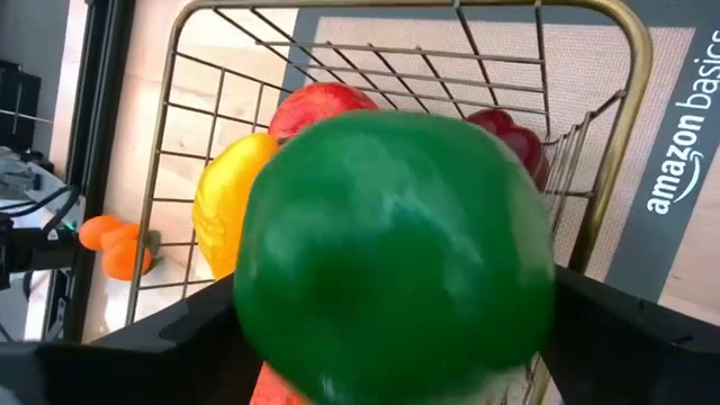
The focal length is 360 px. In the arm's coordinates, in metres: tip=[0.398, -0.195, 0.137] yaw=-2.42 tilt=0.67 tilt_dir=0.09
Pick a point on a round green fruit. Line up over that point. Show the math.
Round green fruit: at (393, 253)
Where the gripper would land: (499, 237)
Gap right in the image ≈ 0.021 m (as if seen from straight overhead; perspective puts the point's pixel left of the landing spot)
Gap up in the image ≈ 0.009 m (as if seen from straight overhead; perspective puts the point's pixel below the landing spot)
Image right, in the arm's axes = (cos(yaw), sin(yaw)) = (cos(-2.42), sin(-2.42)) = (-0.751, -0.661)
Image up, in the arm's axes = (-sin(yaw), cos(yaw)) = (0.661, -0.751)
Move = gap right × image right + gap up × image up = 0.021 × (-0.751, -0.661) + 0.009 × (0.661, -0.751) = (-0.010, -0.021) m
New position = tip + move = (0.398, -0.195) + (-0.010, -0.021) = (0.388, -0.216) m
Length of the move = √((-0.010)² + (-0.021)²) = 0.023 m
Lined up before the move (within 0.02 m)? 0.023 ≥ 0.02, so no
